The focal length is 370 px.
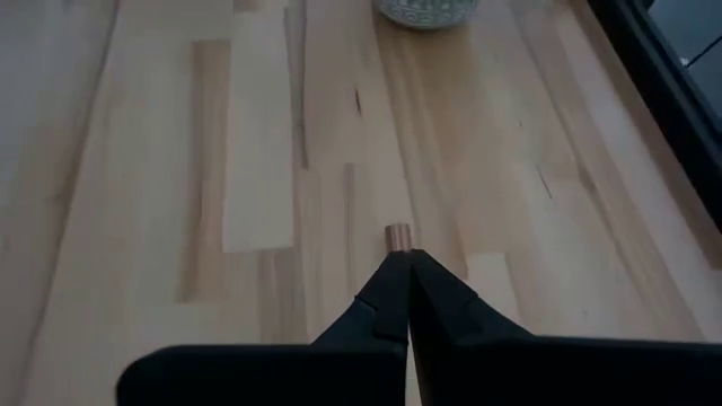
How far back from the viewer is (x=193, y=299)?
19.7 centimetres

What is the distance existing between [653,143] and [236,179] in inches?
10.68

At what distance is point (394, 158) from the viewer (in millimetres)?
235

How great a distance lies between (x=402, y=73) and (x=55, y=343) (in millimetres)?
261

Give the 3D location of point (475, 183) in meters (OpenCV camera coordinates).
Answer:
(0.069, -0.013, 0.227)

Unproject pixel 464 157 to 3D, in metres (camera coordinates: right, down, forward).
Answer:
(0.064, -0.030, 0.235)

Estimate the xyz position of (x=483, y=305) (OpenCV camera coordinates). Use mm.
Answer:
(23, 20, 71)

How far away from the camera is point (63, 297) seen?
19.7 cm

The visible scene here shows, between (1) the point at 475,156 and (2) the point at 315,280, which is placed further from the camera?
(1) the point at 475,156

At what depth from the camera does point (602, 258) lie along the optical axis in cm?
20.6

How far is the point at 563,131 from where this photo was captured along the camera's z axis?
24.4 cm

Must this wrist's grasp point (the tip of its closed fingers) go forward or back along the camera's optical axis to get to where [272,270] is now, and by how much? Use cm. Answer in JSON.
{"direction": "forward", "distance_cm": 9.5}

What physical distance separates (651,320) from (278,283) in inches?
7.84

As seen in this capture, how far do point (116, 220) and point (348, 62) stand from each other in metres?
0.185

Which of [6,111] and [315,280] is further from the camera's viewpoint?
[6,111]

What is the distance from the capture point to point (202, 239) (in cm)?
21.1

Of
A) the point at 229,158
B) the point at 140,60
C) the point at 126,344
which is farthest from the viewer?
the point at 140,60

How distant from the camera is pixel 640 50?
259mm

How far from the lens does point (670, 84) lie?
0.793 ft

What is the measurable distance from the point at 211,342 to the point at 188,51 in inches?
8.39

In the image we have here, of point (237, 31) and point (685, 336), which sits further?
point (237, 31)

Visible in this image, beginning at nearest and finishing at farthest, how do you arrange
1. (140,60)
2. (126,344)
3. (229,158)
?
1. (126,344)
2. (229,158)
3. (140,60)

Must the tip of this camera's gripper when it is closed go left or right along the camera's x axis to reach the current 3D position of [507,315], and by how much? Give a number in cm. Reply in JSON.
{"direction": "right", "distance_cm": 6.5}

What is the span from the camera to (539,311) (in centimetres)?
19.4

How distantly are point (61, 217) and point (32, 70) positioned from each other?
5.25 inches

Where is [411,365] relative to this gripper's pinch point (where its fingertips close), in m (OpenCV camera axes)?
(0.013, 0.062, 0.073)

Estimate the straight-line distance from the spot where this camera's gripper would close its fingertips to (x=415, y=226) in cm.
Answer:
10.8
